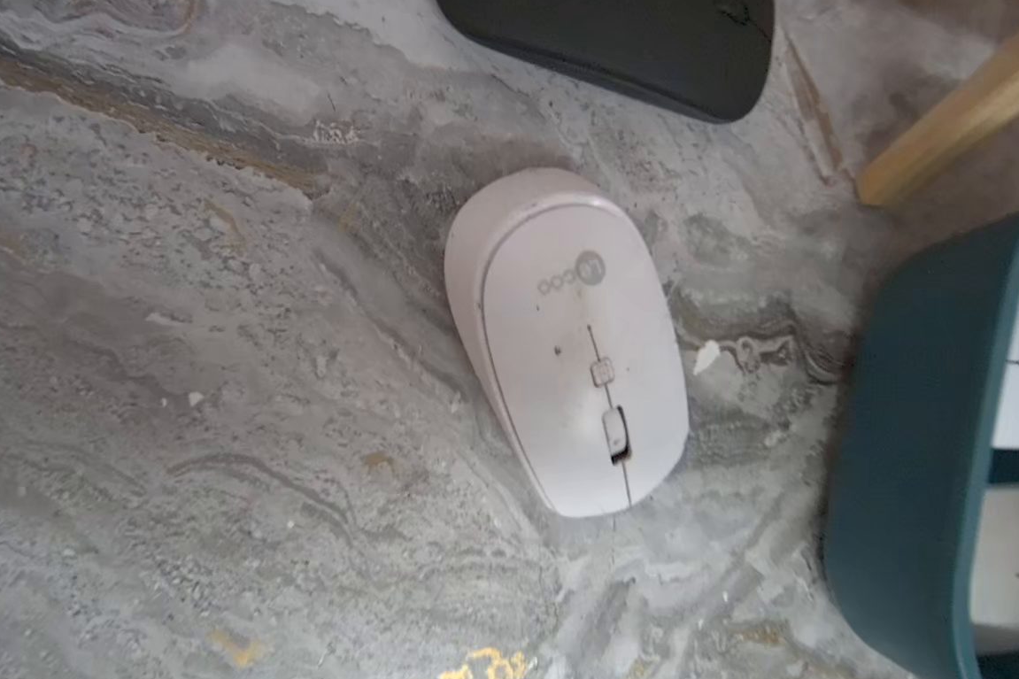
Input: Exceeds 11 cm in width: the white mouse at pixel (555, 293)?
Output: no
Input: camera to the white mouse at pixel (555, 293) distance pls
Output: 158 mm
